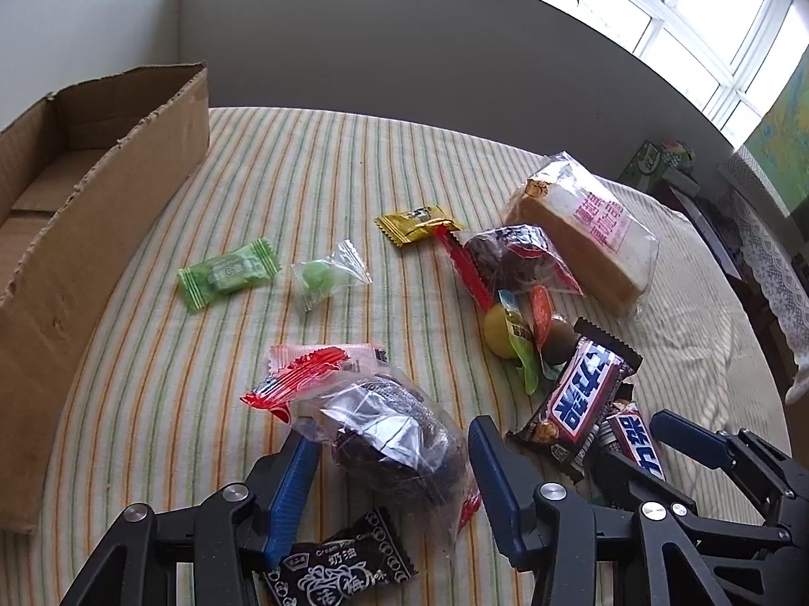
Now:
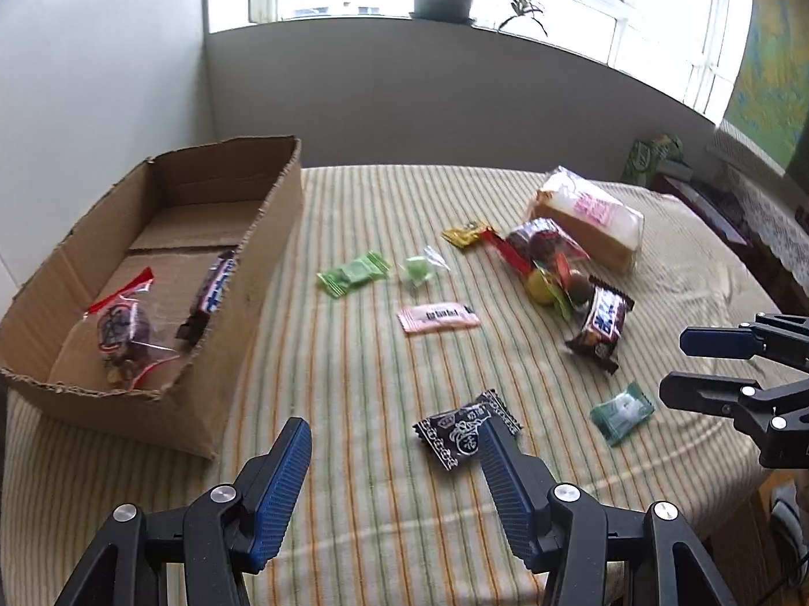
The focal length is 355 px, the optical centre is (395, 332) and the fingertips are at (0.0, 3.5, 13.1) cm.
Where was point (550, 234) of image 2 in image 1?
[533, 252]
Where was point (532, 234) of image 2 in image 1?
[508, 248]
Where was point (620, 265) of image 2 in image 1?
[618, 304]
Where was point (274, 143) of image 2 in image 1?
[177, 73]
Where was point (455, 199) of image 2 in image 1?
[413, 169]
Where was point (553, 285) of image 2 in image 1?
[520, 335]
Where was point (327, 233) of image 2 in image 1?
[218, 202]
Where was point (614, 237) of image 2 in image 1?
[621, 267]
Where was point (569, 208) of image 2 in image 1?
[568, 213]
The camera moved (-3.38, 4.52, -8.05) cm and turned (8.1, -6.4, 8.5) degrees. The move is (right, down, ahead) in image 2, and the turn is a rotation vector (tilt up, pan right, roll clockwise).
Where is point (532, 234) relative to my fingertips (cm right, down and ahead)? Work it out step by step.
Same point in image 1: (508, 248)
Lens distortion: too large to triangulate
Depth ≈ 23.8 cm
Right of the camera ≈ 10.0 cm
Down from the camera ≈ -7.1 cm
Offset = (right, down, depth) - fingertips = (10.0, -7.1, 23.8) - (0.0, 3.5, 13.1) = (10.0, -10.6, 10.7) cm
Between the fingers? no
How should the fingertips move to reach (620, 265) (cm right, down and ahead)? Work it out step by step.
Same point in image 1: (618, 304)
Lens distortion: too large to triangulate
Depth ≈ 26.1 cm
Right of the camera ≈ 19.7 cm
Down from the camera ≈ -5.8 cm
Offset = (right, down, depth) - fingertips = (19.7, -5.8, 26.1) - (0.0, 3.5, 13.1) = (19.7, -9.3, 13.0) cm
Between the fingers? no
